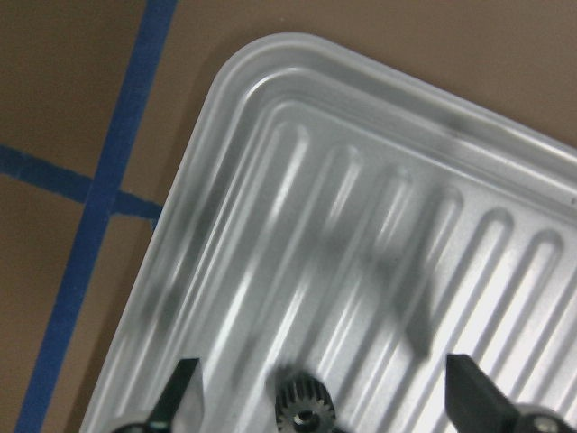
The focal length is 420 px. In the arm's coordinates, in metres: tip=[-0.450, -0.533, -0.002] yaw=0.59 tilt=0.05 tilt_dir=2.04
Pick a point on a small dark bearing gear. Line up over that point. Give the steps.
Small dark bearing gear: at (301, 411)
Spot straight below the gripper: (321, 367)
Error right in the picture ≈ -0.009 m
Error up in the picture ≈ -0.011 m
Picture right, in the arm's axes = (cos(yaw), sin(yaw)) = (cos(0.59), sin(0.59)) = (0.831, 0.556)
Picture up, in the arm's axes = (-sin(yaw), cos(yaw)) = (-0.556, 0.831)
Move = error right × picture right + error up × picture up = -0.009 × (0.831, 0.556) + (-0.011) × (-0.556, 0.831) = (-0.001, -0.014) m
Goal = tip + move = (-0.450, -0.533) + (-0.001, -0.014) = (-0.451, -0.547) m
Length of the move = √((-0.001)² + (-0.014)²) = 0.014 m
Lined up already (within 0.02 m)? 0.014 < 0.02, so yes
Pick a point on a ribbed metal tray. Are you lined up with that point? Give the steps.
Ribbed metal tray: at (361, 207)
Spot straight below the gripper: (321, 367)
Error right in the picture ≈ 0.015 m
Error up in the picture ≈ 0.061 m
Picture right, in the arm's axes = (cos(yaw), sin(yaw)) = (cos(0.59), sin(0.59)) = (0.831, 0.556)
Picture up, in the arm's axes = (-sin(yaw), cos(yaw)) = (-0.556, 0.831)
Move = error right × picture right + error up × picture up = 0.015 × (0.831, 0.556) + 0.061 × (-0.556, 0.831) = (-0.021, 0.059) m
Goal = tip + move = (-0.450, -0.533) + (-0.021, 0.059) = (-0.471, -0.474) m
Length of the move = √((-0.021)² + 0.059²) = 0.063 m
Lined up (within 0.02 m)? 0.063 ≥ 0.02, so no
